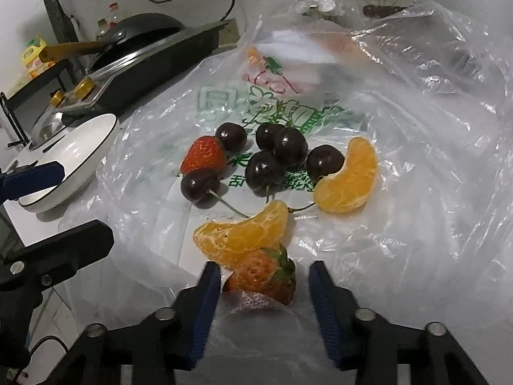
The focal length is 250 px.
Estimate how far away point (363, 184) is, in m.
0.14
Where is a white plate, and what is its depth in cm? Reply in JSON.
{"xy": [85, 146], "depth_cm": 30.1}
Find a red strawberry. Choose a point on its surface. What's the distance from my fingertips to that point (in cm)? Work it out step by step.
Where the fingertips would meet: pixel (267, 270), depth ≈ 12.9 cm
Red strawberry: pixel (206, 151), depth ≈ 18.1 cm
Forward = object depth - fingertip depth = 18.1 - 12.9 = 5.2 cm
Right of the fingertips ≈ -4.5 cm
Down from the fingertips ≈ -7.4 cm
Straight-line distance = √(forward² + right² + down²) = √(5.2² + (-4.5)² + (-7.4)²) = 10.1 cm
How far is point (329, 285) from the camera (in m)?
0.10
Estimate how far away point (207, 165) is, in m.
0.18
